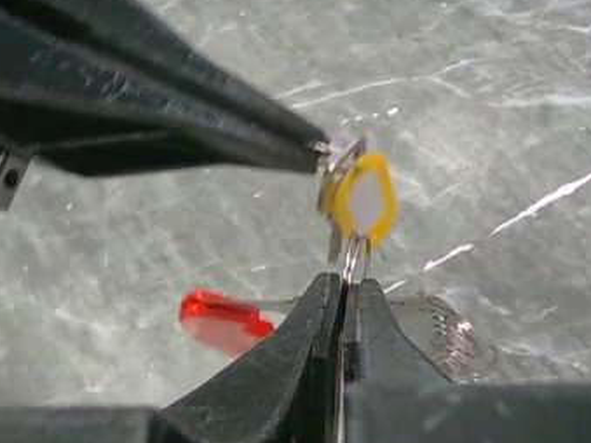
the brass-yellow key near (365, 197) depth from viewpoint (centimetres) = 20
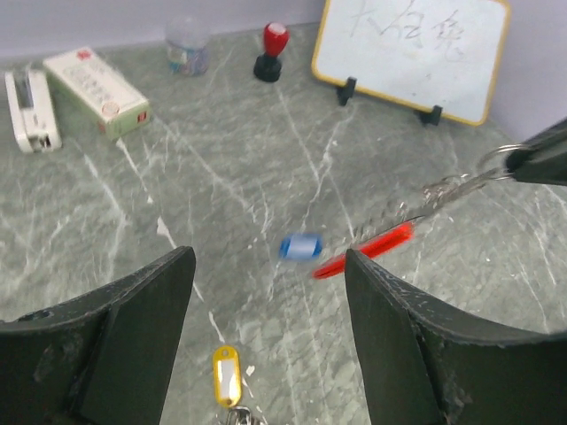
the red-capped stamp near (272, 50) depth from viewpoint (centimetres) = 48
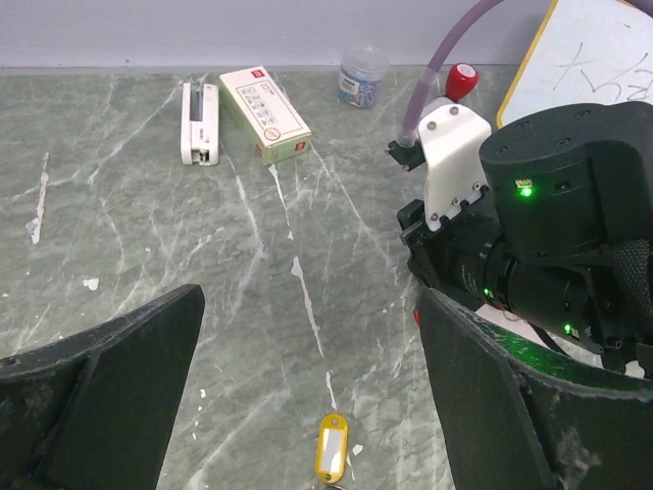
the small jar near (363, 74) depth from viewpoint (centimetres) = 48
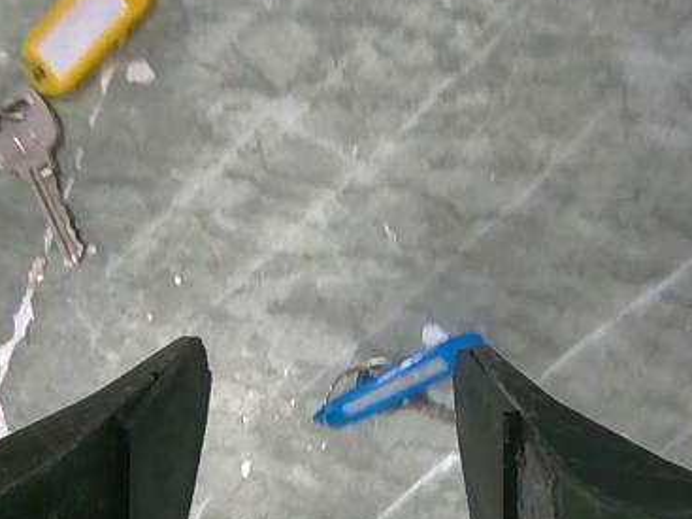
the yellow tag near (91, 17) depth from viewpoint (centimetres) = 21
